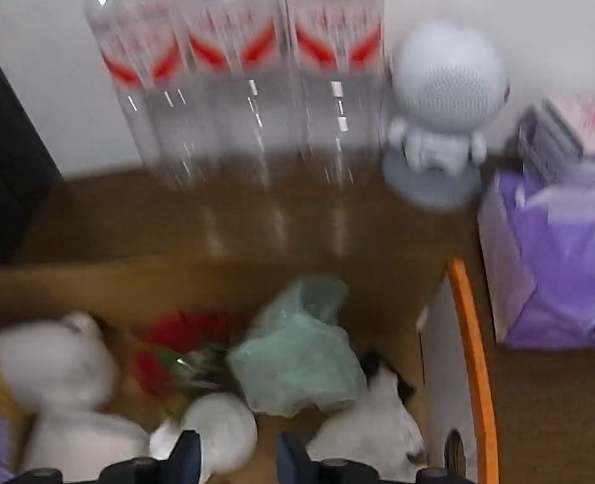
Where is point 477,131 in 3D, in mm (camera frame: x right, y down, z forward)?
(135, -87, 319)

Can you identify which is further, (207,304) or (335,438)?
(207,304)

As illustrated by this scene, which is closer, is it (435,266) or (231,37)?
(435,266)

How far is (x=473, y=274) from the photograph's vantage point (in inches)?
11.71

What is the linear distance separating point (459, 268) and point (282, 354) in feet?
0.314

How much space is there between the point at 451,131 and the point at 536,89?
0.112 m

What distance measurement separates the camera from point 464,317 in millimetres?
200

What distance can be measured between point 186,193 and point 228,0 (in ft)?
0.554

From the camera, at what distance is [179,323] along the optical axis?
247 mm

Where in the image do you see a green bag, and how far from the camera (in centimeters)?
(299, 359), 20.3 centimeters

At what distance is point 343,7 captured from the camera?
0.809 ft

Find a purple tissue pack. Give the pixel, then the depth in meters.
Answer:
[576, 260], 0.234 meters

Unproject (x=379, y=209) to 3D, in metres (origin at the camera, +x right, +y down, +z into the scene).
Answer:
(0.061, -0.026, 0.341)

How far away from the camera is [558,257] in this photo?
0.763ft

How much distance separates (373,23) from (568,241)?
17.0 cm

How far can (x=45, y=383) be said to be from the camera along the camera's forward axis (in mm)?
211

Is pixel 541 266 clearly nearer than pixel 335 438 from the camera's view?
No

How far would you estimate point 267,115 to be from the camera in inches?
12.58

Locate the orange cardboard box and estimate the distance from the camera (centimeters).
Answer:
(471, 352), 18.8 centimeters

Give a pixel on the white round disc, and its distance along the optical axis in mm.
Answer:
[223, 432], 202 mm

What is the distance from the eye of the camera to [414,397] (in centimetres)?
24.0
